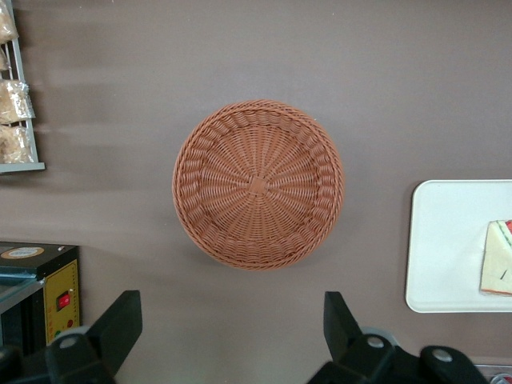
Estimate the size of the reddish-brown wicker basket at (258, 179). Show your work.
Actual span ≈ 28.9 cm
Opposite edges: (173, 184), (343, 184)
Span in the image = 343 - 173 = 170 px
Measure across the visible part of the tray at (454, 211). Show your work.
Actual span ≈ 26.4 cm
Opposite edges: (458, 180), (458, 311)
Span in the image = 311 - 180 = 131 px
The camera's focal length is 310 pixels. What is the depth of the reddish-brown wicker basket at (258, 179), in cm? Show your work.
Depth = focal length · actual span / span in the image = 310 · 28.9 / 170 = 52.7 cm
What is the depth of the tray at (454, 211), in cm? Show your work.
Depth = focal length · actual span / span in the image = 310 · 26.4 / 131 = 62.5 cm
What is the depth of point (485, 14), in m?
0.54
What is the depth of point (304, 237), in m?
0.56
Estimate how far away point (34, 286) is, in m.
0.48
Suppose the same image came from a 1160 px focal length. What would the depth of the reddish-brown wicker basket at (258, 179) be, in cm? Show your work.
Depth = focal length · actual span / span in the image = 1160 · 28.9 / 170 = 197.2 cm
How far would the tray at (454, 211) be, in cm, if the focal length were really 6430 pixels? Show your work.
Depth = focal length · actual span / span in the image = 6430 · 26.4 / 131 = 1295.8 cm
